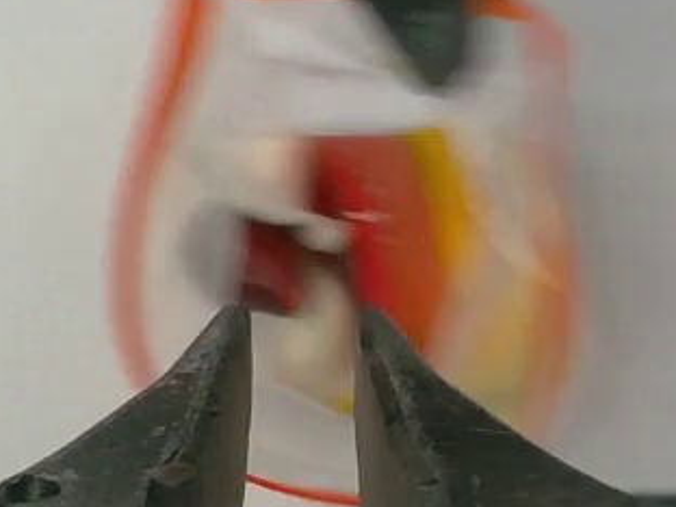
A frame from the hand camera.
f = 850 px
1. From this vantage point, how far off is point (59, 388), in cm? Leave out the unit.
36.9
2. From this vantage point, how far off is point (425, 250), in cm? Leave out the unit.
34.4
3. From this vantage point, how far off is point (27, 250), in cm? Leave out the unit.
38.3
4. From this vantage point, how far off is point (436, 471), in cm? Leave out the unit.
8.1
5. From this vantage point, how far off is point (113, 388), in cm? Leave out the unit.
37.4
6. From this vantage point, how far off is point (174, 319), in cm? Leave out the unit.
38.8
